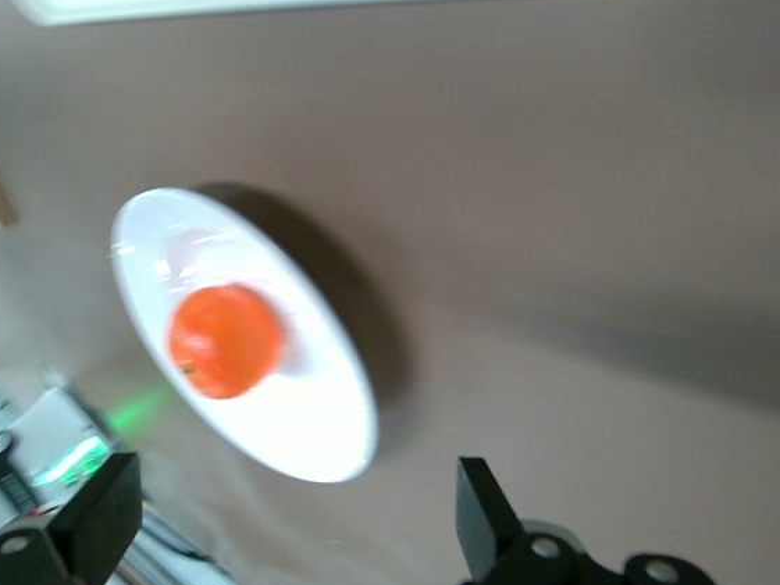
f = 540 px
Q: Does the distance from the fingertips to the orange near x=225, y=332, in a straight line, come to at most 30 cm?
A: Yes
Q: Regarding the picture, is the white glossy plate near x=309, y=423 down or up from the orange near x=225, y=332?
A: down
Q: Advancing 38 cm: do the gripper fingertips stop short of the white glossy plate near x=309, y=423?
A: No
